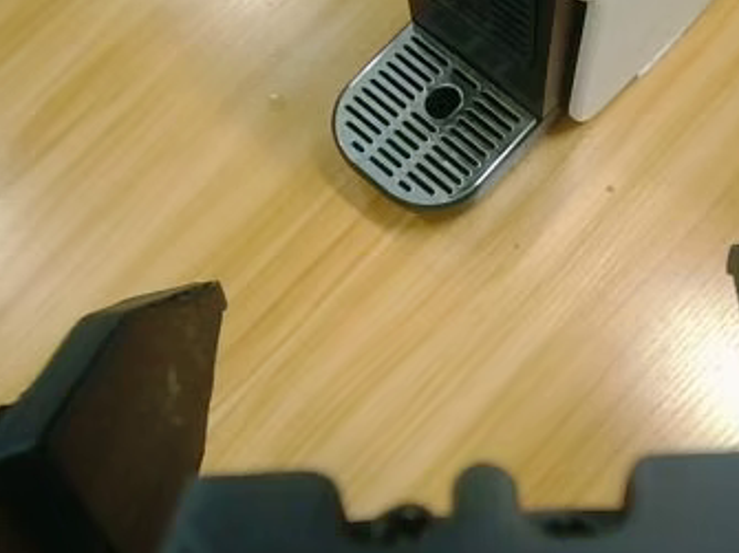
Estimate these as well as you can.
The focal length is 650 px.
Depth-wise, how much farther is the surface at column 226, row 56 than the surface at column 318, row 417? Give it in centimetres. 6.8 centimeters
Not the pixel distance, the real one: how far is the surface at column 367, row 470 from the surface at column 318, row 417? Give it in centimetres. 3.4 centimeters
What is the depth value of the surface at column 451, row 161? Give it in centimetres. 31.3 centimeters
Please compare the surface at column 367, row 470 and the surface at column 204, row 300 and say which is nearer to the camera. the surface at column 204, row 300
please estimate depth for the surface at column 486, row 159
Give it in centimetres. 30.9 centimeters
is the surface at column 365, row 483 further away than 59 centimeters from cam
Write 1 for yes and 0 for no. 0
